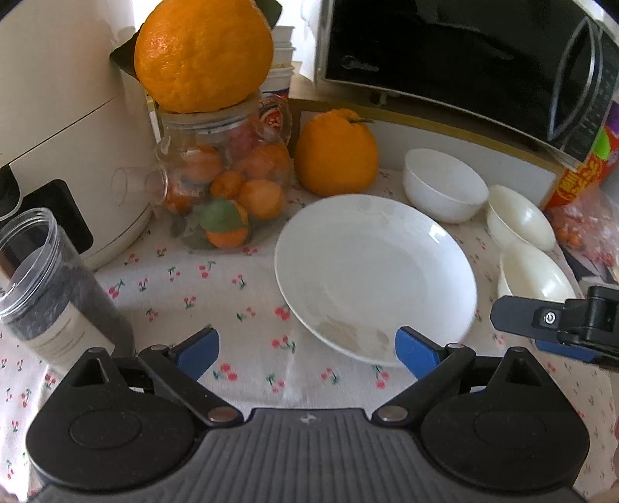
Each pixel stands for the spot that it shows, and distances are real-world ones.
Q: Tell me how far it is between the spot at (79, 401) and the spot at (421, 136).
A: Around 43.6 cm.
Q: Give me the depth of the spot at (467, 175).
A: Around 32.4 cm.
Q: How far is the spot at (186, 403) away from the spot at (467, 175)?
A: Around 38.5 cm.
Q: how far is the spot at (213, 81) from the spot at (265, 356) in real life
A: Around 18.6 cm.
